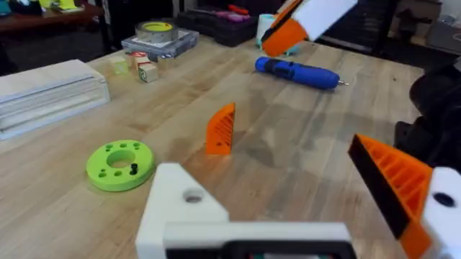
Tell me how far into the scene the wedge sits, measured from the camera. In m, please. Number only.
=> 0.399
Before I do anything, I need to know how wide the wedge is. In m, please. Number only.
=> 0.042
